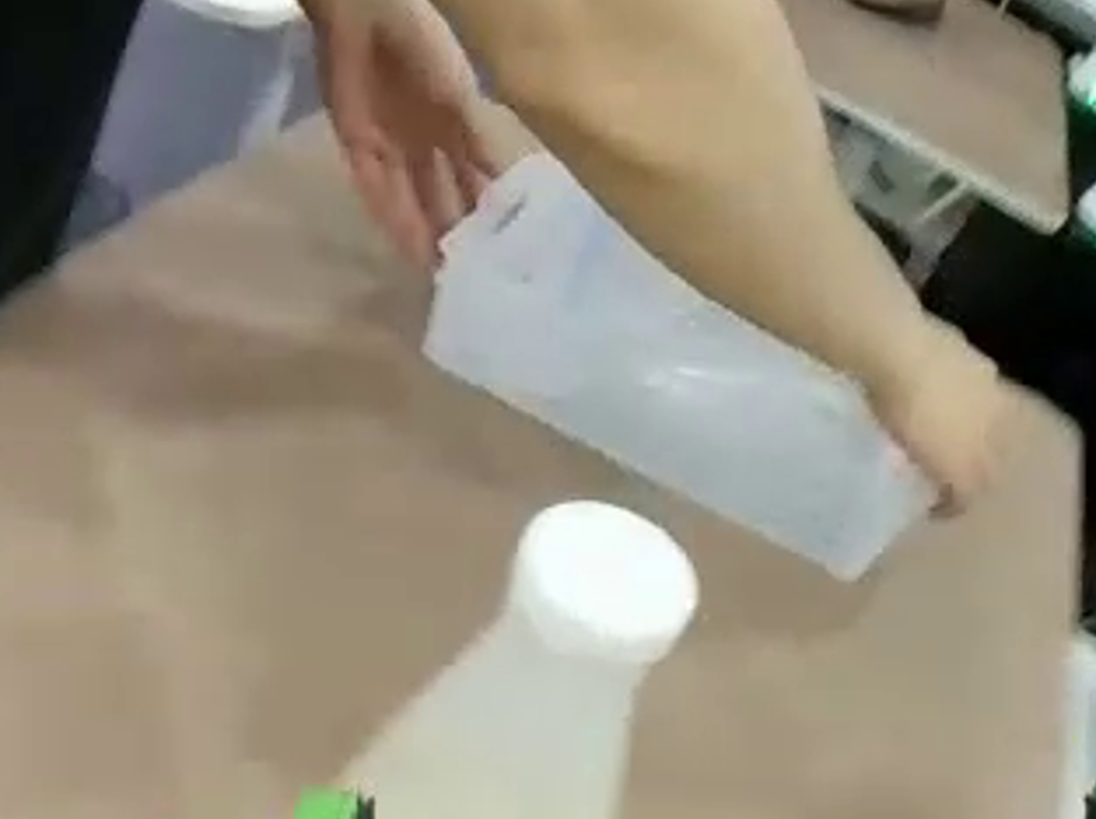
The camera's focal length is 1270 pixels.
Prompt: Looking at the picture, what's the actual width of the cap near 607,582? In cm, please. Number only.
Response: 5.2

